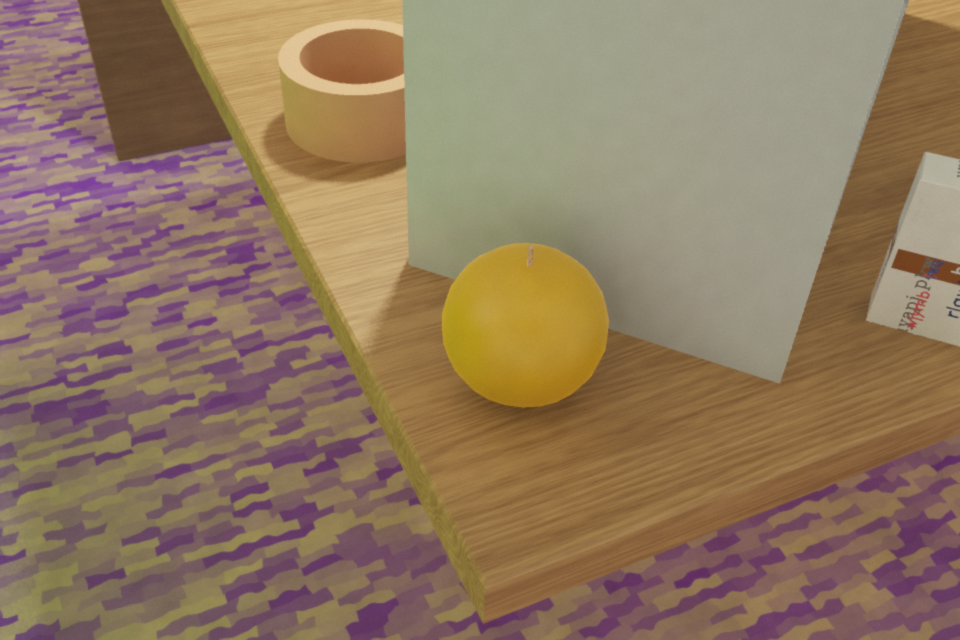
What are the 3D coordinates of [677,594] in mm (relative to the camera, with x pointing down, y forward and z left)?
(338, 1241, -243)

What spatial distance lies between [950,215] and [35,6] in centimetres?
240.1

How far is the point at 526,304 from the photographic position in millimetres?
440

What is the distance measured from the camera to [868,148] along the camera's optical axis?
671 mm

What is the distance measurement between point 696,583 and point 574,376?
885 millimetres

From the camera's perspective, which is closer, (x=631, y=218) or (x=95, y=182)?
(x=631, y=218)

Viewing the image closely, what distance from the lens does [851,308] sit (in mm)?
548

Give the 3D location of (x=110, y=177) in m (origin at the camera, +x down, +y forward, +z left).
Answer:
(-0.265, 1.873, 0.688)

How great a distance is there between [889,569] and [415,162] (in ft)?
3.346

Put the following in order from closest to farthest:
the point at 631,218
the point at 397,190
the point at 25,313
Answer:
the point at 631,218 < the point at 397,190 < the point at 25,313

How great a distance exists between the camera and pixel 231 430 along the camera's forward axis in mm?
1419

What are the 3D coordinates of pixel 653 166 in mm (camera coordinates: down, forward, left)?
(-70, 458, -79)

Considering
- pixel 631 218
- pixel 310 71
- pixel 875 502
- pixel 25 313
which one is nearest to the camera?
pixel 631 218

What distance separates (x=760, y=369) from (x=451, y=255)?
0.172 metres

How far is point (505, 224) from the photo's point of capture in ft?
1.696

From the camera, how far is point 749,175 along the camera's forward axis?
440 mm

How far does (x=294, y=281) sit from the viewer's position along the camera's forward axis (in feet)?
5.463

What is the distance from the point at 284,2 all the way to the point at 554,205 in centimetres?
42.0

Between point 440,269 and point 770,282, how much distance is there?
18.0cm

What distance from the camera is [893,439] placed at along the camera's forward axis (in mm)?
490

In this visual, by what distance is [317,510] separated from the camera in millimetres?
1320

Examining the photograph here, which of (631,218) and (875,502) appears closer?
(631,218)
